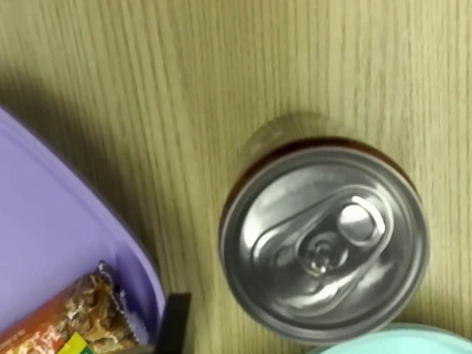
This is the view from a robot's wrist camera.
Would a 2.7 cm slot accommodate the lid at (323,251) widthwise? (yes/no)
no
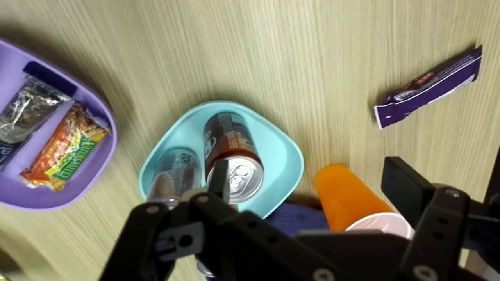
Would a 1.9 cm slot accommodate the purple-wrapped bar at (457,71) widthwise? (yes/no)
no
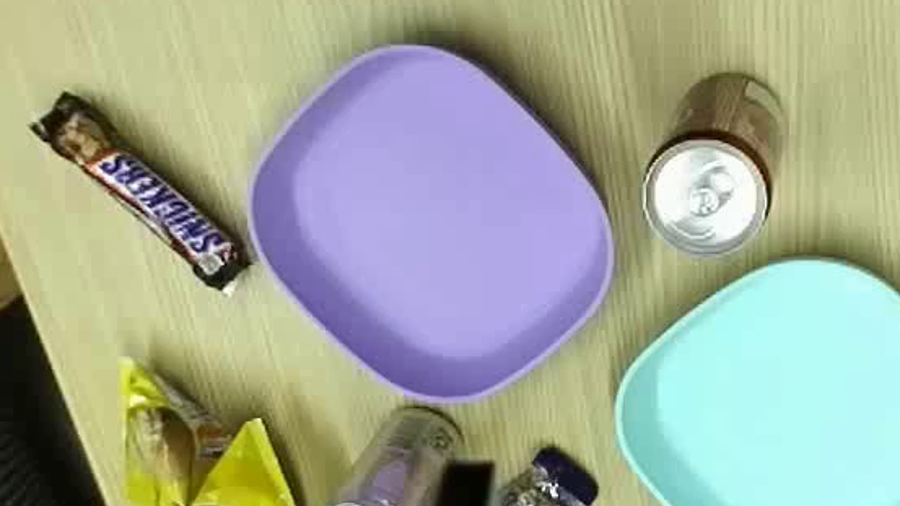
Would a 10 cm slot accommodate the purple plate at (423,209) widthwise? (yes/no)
no
